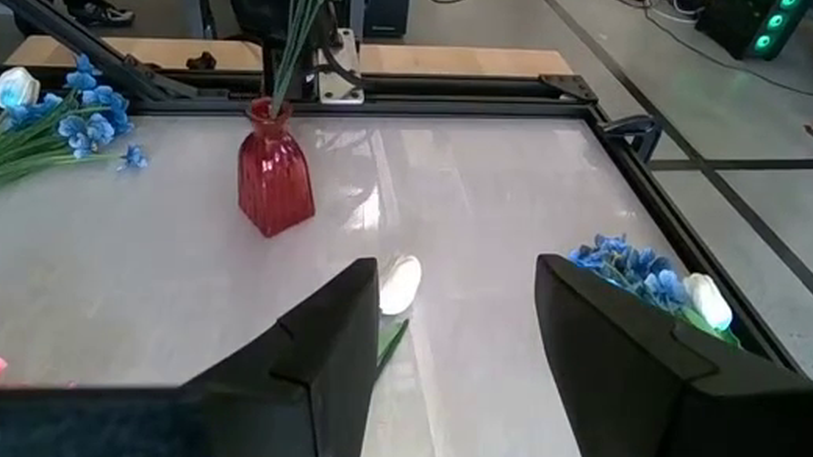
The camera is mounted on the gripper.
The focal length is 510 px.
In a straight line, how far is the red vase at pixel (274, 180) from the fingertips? 34.1 cm
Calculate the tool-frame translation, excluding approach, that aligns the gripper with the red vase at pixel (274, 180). 11.8 cm left and 8.2 cm down
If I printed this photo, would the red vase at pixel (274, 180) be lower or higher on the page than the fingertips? higher
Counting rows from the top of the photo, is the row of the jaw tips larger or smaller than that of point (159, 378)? smaller
